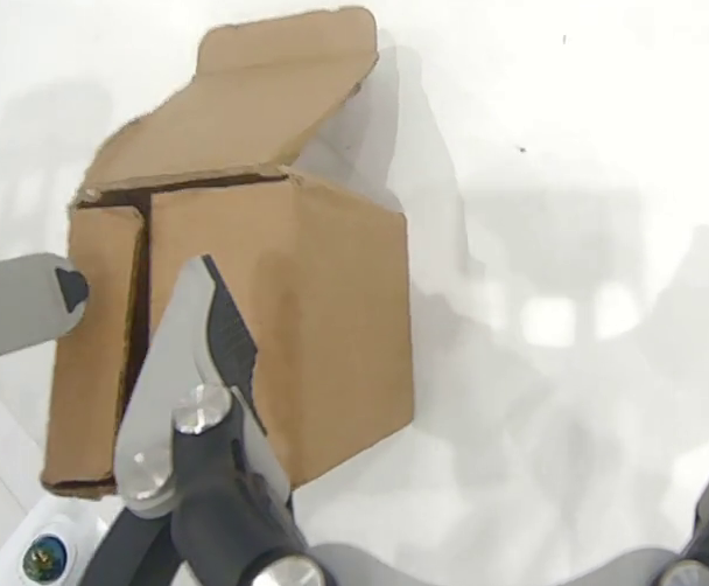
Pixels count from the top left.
the spot at pixel (703,295) depth (from camera): 17.7 centimetres
depth to the spot at pixel (527,186): 20.3 centimetres
spatial distance the spot at pixel (703,295) to the spot at pixel (617,137): 6.5 centimetres
